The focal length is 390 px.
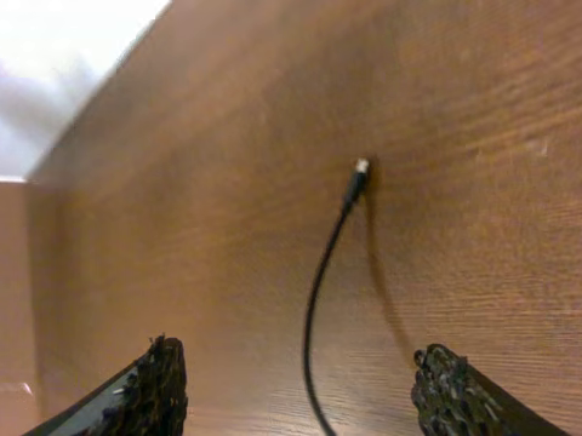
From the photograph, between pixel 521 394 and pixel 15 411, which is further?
pixel 15 411

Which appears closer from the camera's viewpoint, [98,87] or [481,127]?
[481,127]

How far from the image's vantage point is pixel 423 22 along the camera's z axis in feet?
0.653

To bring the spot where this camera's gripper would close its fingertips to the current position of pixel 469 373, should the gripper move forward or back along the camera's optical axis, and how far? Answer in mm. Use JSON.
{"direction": "back", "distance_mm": 22}

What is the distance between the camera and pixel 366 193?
22.4 cm

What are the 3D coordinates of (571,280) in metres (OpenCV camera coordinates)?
(0.113, 0.025, 0.152)

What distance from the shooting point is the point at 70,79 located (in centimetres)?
50.3

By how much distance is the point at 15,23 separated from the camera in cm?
39.5

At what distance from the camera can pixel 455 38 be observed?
0.187 m

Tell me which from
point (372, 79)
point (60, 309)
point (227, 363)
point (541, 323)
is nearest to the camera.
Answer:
point (541, 323)

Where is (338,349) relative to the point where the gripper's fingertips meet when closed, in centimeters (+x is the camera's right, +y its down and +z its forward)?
(2.6, 4.6, 14.4)

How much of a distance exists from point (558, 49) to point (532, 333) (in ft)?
0.392

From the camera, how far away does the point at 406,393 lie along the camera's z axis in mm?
205

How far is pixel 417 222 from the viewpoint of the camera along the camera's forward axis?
0.660ft

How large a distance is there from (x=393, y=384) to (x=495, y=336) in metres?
0.064

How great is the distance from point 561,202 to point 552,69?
0.183 ft

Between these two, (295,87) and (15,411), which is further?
(15,411)

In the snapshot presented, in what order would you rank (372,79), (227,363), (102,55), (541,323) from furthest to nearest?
(102,55) > (227,363) > (372,79) > (541,323)

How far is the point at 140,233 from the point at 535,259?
38.9 centimetres

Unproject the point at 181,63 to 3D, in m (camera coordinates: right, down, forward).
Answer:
(-0.104, -0.148, 0.378)

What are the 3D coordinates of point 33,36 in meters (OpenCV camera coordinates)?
(-0.268, -0.189, 0.416)

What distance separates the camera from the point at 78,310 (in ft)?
1.962

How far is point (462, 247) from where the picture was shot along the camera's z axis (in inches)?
7.26

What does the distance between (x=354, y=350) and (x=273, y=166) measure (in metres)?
0.136

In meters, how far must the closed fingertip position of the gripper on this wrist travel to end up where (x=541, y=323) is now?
0.121

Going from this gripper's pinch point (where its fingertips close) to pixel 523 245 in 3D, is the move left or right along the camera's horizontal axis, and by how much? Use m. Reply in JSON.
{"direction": "right", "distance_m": 0.097}

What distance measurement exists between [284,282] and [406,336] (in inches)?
3.78
